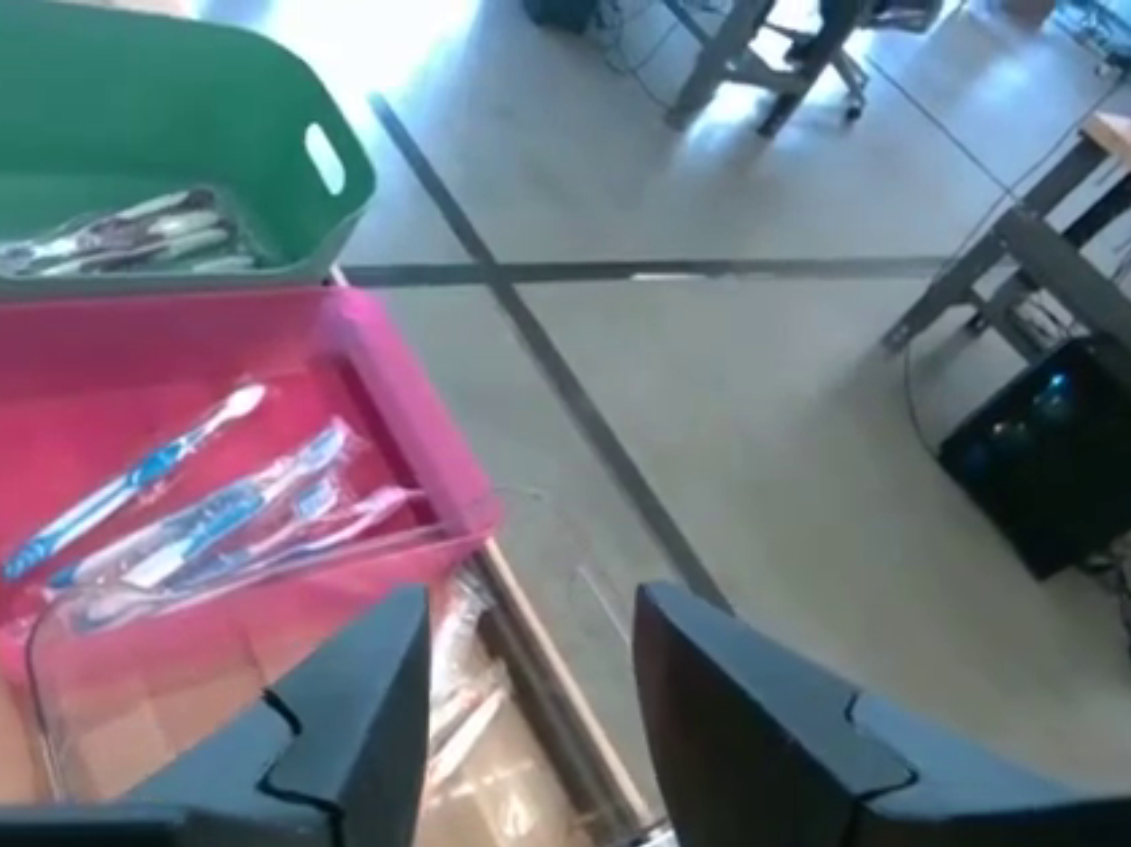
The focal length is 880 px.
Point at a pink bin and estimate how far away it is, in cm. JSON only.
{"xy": [68, 381], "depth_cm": 48.3}
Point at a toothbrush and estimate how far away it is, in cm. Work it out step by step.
Position in the image: (114, 494)
Opposite edges: (3, 573), (263, 389)
Apparent size = √((263 − 3)² + (573 − 389)²) = 319 px
Real size ≈ 17.8 cm
Distance = focal length × real size / apparent size = 880 × 17.8 / 319 = 49.1 cm
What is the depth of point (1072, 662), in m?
2.198
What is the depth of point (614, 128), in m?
3.073
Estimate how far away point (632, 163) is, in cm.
296.3
